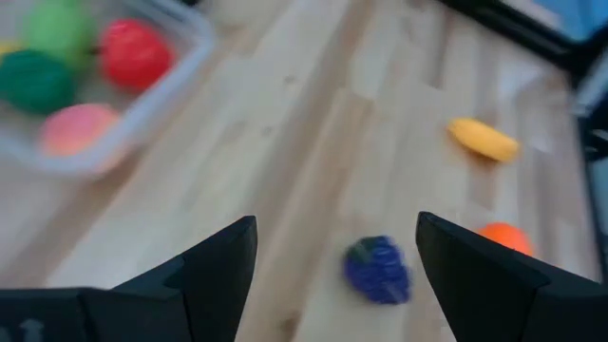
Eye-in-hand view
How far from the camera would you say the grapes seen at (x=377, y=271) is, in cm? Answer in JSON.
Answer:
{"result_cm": 23.4}
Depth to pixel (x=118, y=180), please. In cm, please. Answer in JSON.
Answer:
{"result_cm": 25.0}
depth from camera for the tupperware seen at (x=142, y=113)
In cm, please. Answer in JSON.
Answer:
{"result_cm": 21.3}
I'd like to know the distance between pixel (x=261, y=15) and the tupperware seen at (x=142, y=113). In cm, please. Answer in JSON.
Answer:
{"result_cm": 24.2}
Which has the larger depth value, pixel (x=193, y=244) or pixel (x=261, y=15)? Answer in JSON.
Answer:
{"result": "pixel (x=261, y=15)"}
